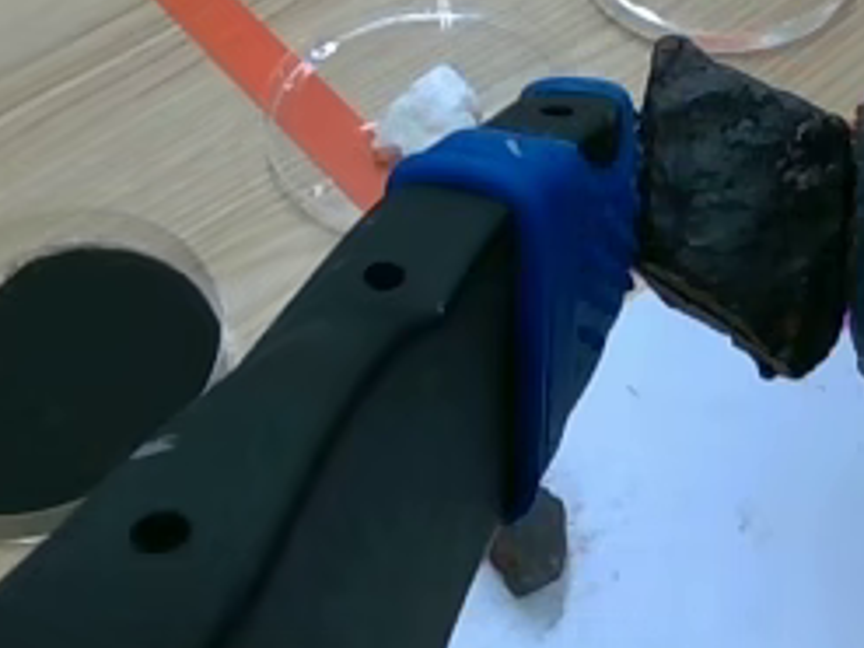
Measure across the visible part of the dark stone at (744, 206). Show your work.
True size ~ 2.9 cm
Opposite edges: (738, 345), (750, 79)
Apparent size = sqrt((750 - 738)**2 + (345 - 79)**2) = 266 px
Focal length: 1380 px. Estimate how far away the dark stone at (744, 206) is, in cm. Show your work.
Distance from the camera = focal length * true size / apparent size = 1380 * 2.9 / 266 = 15.0 cm
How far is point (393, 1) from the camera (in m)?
0.43
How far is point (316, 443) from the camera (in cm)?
8.4
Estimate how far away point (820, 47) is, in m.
0.42
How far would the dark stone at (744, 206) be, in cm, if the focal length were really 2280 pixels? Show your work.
Distance from the camera = focal length * true size / apparent size = 2280 * 2.9 / 266 = 24.9 cm
